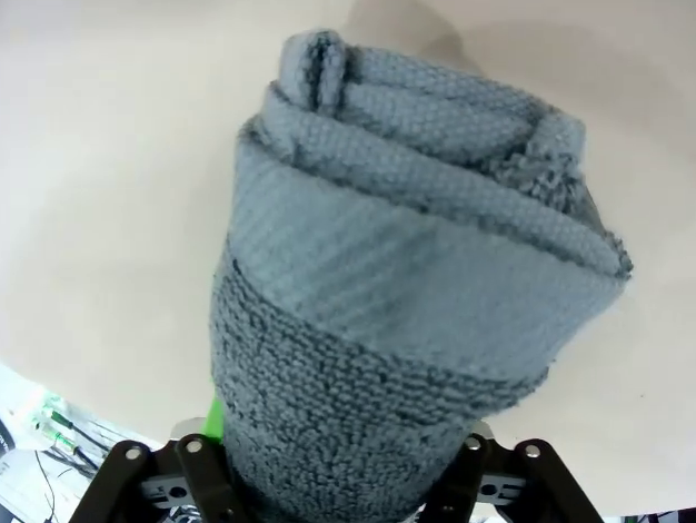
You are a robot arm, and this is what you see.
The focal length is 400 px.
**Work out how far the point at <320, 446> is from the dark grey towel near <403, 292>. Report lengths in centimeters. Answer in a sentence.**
A straight line from the point at <320, 446> to the dark grey towel near <403, 292> would be 3.7cm long.

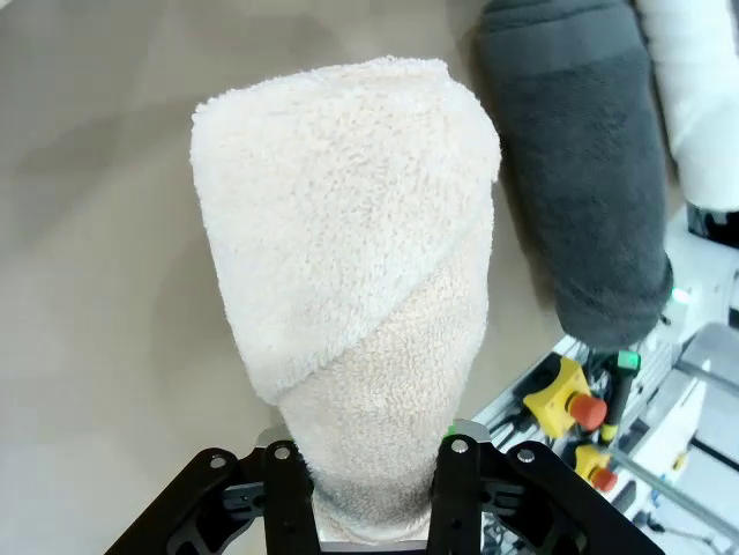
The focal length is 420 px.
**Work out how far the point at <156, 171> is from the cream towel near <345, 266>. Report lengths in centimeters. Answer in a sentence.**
A straight line from the point at <156, 171> to the cream towel near <345, 266> would be 11.6cm long.

